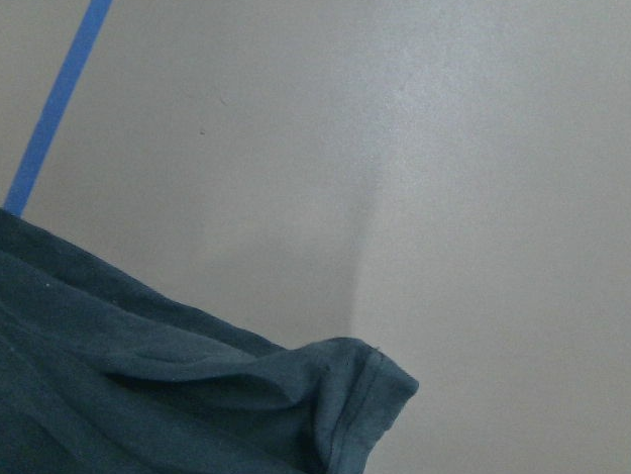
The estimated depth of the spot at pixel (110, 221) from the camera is 242 mm.
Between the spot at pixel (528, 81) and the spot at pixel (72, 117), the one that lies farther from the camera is the spot at pixel (528, 81).
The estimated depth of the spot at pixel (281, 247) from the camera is 259 mm.
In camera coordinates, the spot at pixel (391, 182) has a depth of 275 mm.
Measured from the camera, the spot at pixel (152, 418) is 226 mm away.
